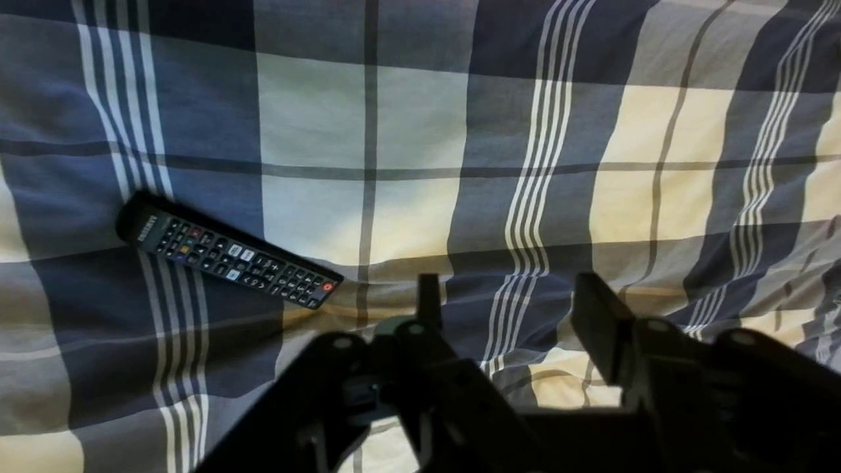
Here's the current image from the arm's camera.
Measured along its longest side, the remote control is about 16 cm.
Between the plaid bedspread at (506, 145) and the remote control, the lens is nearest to the remote control.
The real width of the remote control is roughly 4 cm.
